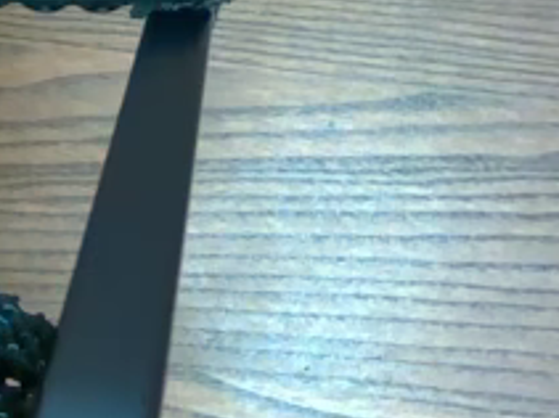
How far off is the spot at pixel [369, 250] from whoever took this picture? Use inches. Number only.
13.4

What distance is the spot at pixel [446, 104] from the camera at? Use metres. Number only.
0.354

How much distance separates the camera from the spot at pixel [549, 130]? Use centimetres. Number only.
35.6

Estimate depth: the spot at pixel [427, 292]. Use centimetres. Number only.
33.9

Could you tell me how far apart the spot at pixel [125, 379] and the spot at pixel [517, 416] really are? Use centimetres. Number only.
28.5

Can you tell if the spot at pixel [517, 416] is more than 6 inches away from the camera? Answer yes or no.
yes

